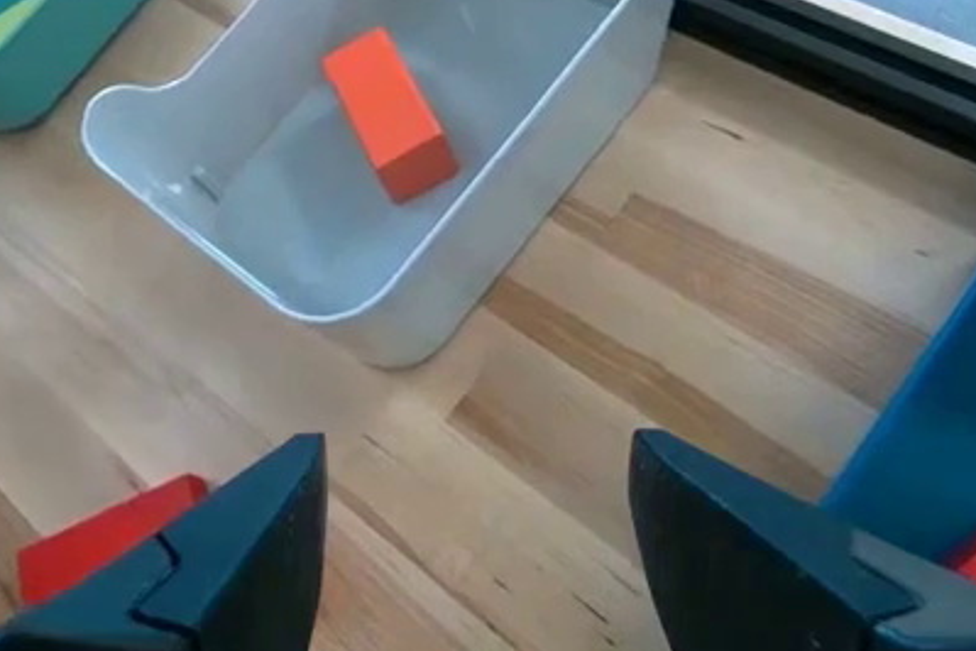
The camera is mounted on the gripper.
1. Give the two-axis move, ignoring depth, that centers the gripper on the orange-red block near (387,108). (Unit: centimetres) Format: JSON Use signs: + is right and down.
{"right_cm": -2.0, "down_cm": -2.7}
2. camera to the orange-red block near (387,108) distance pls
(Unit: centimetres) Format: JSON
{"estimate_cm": 30.7}
